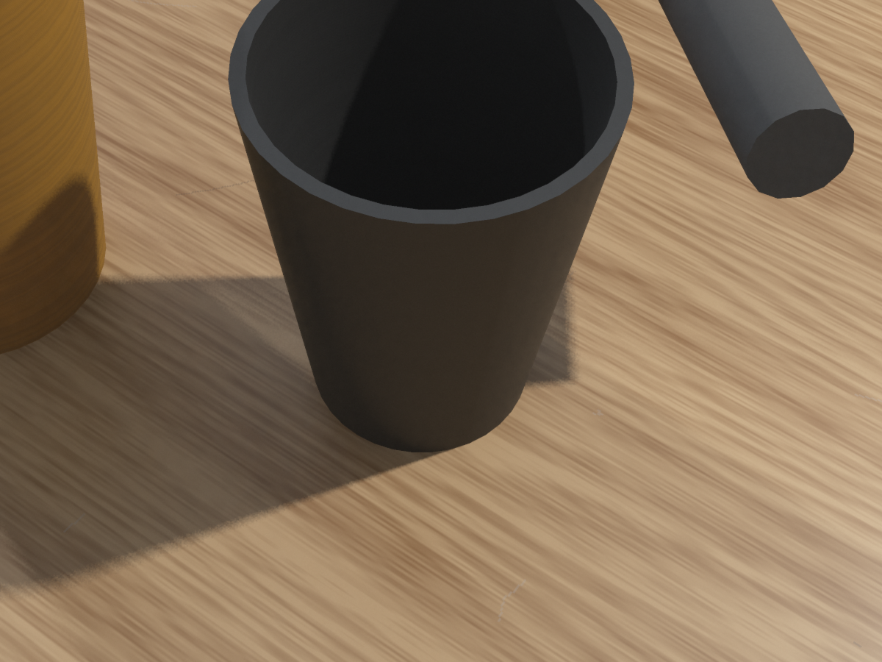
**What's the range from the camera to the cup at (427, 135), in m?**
The depth is 0.284 m.

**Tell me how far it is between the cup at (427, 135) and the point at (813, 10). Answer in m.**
Close to 0.156 m.

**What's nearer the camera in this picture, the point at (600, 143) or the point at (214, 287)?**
Looks like the point at (600, 143).

